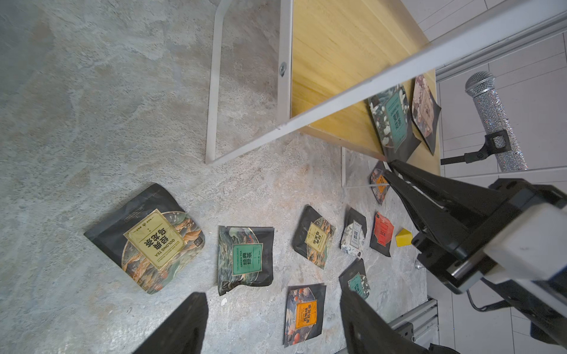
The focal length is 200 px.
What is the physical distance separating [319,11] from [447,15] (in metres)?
0.62

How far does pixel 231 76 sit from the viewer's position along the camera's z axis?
27.8 centimetres

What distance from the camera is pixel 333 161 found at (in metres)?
0.40

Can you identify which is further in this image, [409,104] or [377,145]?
[409,104]

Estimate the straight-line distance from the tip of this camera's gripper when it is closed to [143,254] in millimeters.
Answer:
175

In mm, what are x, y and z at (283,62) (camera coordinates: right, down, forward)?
(5, -76, 129)

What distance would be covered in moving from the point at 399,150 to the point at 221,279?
24.7cm

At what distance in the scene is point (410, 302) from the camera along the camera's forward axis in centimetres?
54.6

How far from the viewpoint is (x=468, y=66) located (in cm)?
61.3

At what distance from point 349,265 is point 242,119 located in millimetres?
335

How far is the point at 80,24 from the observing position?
190mm

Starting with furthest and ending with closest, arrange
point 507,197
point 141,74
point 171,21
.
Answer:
point 171,21
point 141,74
point 507,197

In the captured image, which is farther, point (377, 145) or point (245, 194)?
point (245, 194)

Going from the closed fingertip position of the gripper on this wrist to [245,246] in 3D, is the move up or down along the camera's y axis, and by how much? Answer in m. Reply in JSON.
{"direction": "down", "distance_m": 0.027}

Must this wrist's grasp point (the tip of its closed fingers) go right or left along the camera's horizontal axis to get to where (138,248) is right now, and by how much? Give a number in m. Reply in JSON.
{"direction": "left", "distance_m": 0.140}

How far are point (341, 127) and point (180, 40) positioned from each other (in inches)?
8.95

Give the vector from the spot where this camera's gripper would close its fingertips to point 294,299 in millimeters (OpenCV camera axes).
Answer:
(29, 117, 216)

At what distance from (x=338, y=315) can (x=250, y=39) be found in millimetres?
468

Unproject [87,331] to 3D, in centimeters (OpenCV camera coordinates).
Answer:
(-17.0, 12.3, 17.8)

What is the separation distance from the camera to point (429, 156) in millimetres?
262

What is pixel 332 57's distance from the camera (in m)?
0.15

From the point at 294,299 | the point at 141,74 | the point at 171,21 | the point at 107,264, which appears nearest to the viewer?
the point at 107,264

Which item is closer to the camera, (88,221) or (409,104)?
(88,221)

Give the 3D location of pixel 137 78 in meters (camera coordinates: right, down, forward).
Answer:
(-0.149, -0.110, 0.214)

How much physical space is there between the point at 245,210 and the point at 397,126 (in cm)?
20.4

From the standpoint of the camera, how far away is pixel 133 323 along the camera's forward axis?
0.20 meters

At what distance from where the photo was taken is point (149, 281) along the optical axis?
20.5 cm
